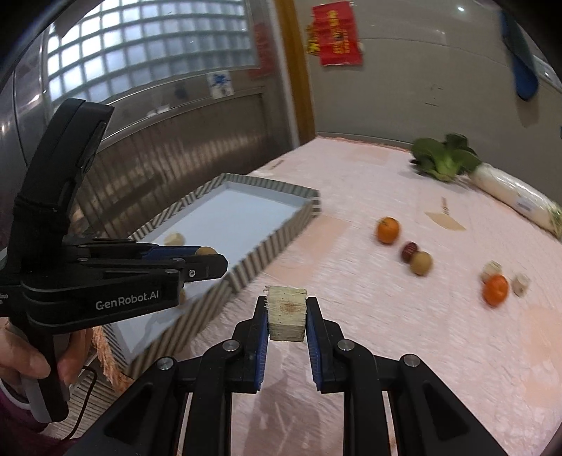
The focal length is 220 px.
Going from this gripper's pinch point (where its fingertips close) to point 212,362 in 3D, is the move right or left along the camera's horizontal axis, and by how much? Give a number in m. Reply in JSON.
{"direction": "left", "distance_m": 0.025}

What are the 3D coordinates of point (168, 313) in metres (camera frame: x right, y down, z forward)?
(-0.135, 0.075, 0.222)

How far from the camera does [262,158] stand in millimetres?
704

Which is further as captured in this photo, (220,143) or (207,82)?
(220,143)

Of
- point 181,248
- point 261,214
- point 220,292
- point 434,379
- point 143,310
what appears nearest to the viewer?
point 434,379

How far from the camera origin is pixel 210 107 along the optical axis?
47.4cm

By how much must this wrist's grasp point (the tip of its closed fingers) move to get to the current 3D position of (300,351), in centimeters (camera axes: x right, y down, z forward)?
(1.5, 5.3, 4.5)

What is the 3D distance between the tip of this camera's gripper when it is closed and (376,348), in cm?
10.1

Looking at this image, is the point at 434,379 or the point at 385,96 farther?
the point at 385,96

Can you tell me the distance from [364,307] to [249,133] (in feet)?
2.070

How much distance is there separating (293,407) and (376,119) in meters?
0.839

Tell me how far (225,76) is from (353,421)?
0.698 metres

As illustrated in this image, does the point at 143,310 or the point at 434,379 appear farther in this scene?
the point at 143,310

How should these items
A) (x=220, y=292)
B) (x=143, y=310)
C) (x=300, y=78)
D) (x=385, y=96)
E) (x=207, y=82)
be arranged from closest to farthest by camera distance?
(x=143, y=310) < (x=220, y=292) < (x=207, y=82) < (x=385, y=96) < (x=300, y=78)

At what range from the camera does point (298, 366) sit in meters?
0.165

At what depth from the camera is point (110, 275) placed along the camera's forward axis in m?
0.074

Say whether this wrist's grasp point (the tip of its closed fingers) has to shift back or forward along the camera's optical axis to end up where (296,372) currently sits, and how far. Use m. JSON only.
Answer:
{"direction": "forward", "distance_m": 0.031}

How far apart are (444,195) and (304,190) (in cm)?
27.9

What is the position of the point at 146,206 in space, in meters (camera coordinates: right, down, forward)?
(-0.330, -0.103, 0.443)

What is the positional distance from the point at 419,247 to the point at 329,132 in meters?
0.719

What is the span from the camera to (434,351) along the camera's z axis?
0.470 ft

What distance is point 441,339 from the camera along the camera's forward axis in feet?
0.491

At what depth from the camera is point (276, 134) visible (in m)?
0.711

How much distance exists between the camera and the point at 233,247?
0.291 metres

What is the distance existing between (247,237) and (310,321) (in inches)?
8.67

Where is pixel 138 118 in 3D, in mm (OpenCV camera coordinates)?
(-319, -290, 334)

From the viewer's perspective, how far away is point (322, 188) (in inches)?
15.11
